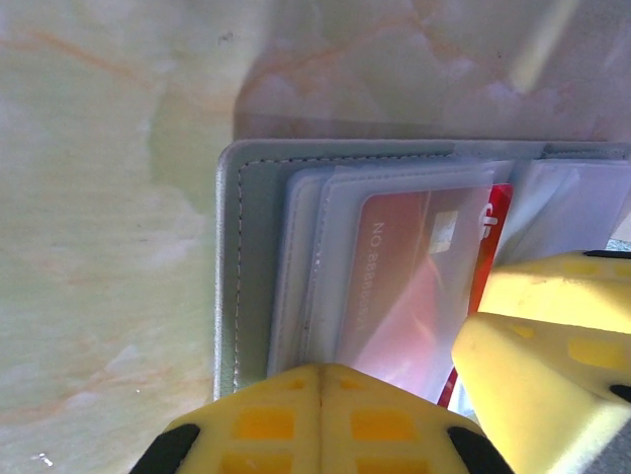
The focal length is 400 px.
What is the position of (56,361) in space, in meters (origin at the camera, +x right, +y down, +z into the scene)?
(-0.044, 0.021, 0.068)

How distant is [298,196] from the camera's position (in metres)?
0.07

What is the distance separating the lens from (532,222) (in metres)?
0.12

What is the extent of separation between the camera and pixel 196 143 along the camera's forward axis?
0.07 meters

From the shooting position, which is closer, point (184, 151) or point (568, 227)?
point (184, 151)

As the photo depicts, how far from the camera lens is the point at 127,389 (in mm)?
77

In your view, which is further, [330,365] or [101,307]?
[330,365]

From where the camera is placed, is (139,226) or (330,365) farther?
(330,365)

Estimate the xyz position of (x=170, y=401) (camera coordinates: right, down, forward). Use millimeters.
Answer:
(-31, 35, 83)

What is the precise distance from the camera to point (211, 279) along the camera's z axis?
7.8 cm

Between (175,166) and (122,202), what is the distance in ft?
0.03

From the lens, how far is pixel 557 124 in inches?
4.88

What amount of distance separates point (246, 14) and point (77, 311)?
56 mm

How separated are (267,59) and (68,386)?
0.221 feet

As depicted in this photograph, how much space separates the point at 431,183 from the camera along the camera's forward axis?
8.7cm

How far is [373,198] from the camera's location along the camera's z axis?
79 millimetres

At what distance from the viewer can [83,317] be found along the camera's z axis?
6.7 centimetres

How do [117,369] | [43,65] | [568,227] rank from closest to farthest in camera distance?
1. [43,65]
2. [117,369]
3. [568,227]

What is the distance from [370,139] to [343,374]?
0.05m

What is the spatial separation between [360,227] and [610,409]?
55mm

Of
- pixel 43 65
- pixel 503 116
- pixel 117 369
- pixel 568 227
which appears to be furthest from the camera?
pixel 568 227

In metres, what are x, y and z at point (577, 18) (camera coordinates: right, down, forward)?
(0.073, -0.061, 0.110)

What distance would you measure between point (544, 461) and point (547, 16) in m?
0.11
